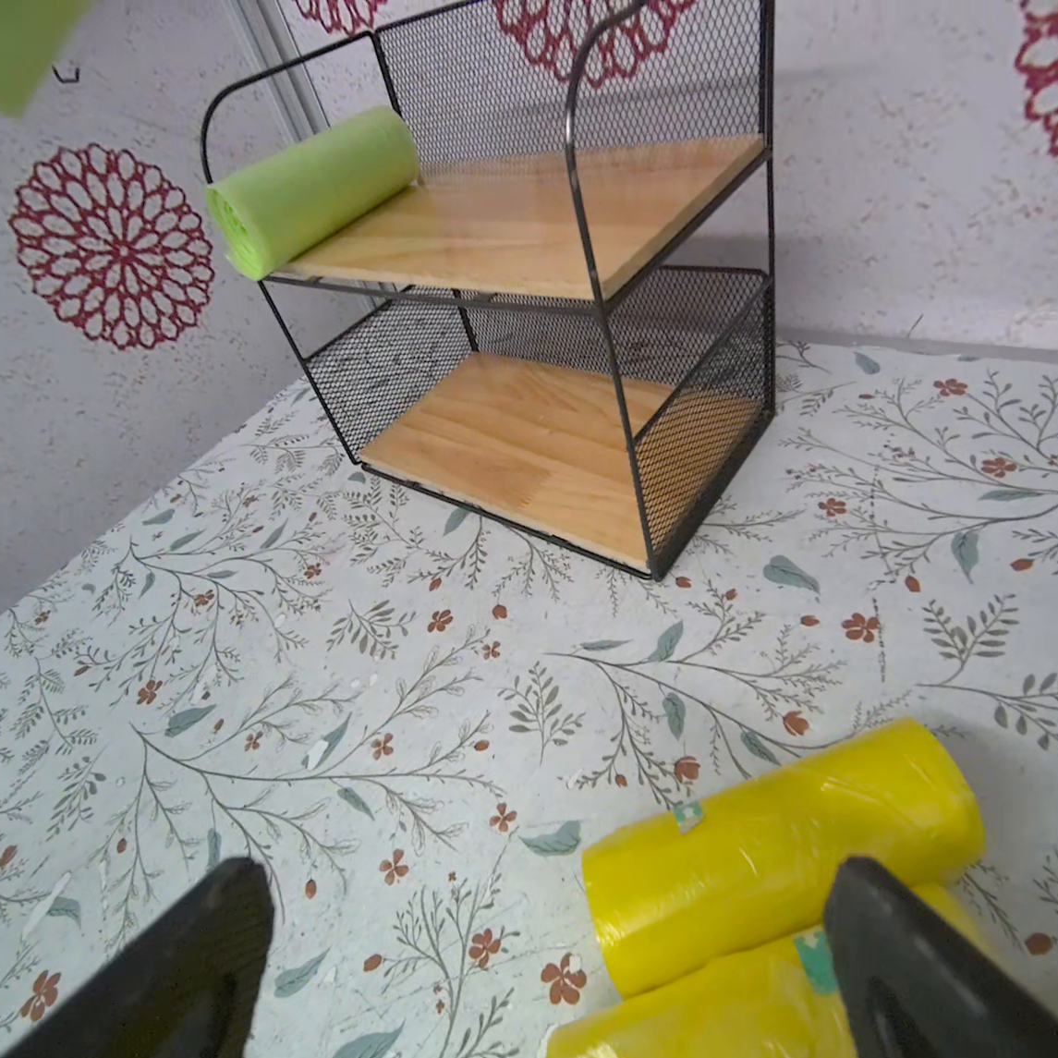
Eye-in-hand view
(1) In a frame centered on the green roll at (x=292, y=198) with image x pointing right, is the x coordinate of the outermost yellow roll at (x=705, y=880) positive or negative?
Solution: positive
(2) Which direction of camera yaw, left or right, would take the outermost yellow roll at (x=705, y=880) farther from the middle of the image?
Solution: left
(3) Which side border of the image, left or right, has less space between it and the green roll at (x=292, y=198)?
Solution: left
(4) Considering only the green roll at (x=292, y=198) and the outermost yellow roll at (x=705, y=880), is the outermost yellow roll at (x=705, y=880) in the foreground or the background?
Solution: the foreground
